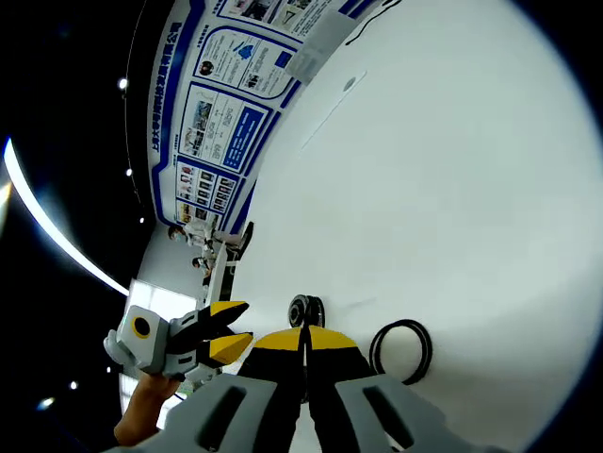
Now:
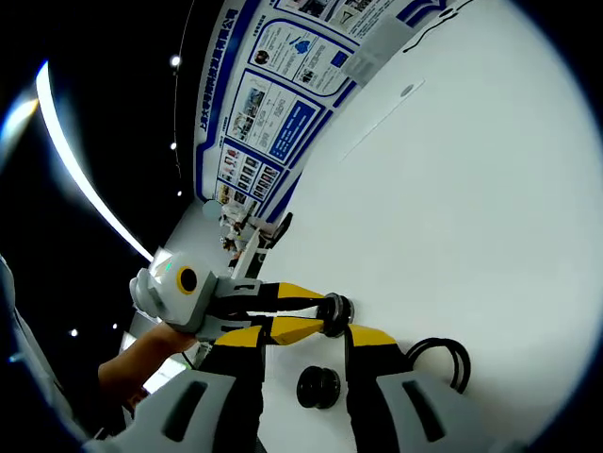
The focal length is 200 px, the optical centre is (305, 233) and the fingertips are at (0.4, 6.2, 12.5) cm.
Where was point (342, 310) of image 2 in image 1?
[310, 309]
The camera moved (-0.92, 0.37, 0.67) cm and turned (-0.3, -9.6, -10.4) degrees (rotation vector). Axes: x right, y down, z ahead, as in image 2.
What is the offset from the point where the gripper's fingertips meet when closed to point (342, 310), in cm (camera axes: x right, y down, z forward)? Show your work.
Same point in image 1: (310, 309)
Lens distortion: small
Corrected for the turn = (310, 309) rotated by (0.3, 9.6, 10.4) degrees = (330, 311)
Disparity in x = 330 − 342 = -12 px
Pixels from centre = 330 − 305 = 25 px
Depth = (focal length × move right − pixels from centre × move ahead) / disparity = (200 × (-0.92) − 25 × 0.67) / (-12) = (-184 − 16.75) / (-12) = -200.75 / (-12) = 16.7 cm
Right of the camera ≈ 3.4 cm
Down from the camera ≈ 6.9 cm
From the fingertips = (right, down, depth) − fingertips = (3.4, 6.9, 16.7) − (0.4, 6.2, 12.5) = (3.0, 0.7, 4.2) cm
Between the fingers? no
